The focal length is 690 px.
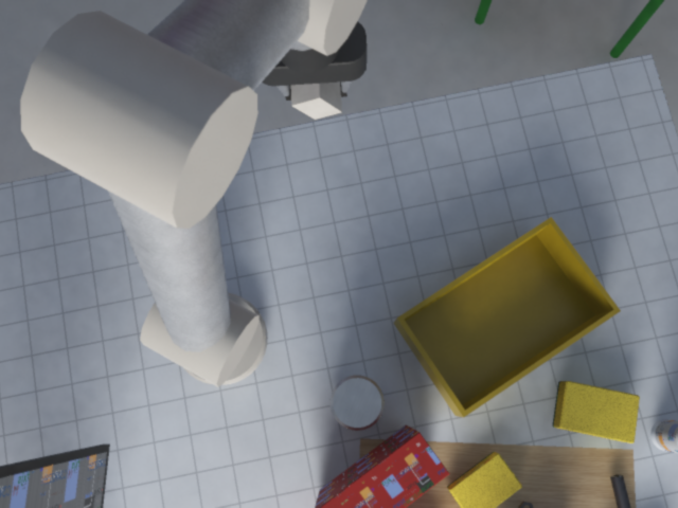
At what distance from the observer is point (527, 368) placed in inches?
38.33

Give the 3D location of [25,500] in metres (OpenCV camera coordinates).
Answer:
(-0.306, 0.241, 0.672)

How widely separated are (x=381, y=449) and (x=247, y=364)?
0.233 meters

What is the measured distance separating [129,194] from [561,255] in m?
0.766

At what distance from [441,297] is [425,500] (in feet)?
0.986

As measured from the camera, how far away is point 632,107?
113.2cm

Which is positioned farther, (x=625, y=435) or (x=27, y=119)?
(x=625, y=435)

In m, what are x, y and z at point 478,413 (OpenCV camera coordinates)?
(0.209, 0.240, 1.039)

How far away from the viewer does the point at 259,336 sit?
1030 mm

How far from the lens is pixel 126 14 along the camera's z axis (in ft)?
6.358

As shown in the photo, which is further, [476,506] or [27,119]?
[476,506]

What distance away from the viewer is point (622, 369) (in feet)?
3.443

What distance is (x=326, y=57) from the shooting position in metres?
0.697

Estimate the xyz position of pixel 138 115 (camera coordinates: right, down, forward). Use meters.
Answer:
(-0.120, -0.083, 0.412)

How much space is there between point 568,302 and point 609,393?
0.148 metres

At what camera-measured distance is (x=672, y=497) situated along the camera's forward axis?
1012 mm

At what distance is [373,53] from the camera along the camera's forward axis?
190.6 centimetres

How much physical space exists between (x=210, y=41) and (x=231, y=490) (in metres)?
0.746

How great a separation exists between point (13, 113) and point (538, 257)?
1498 millimetres

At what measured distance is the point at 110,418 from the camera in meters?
1.043
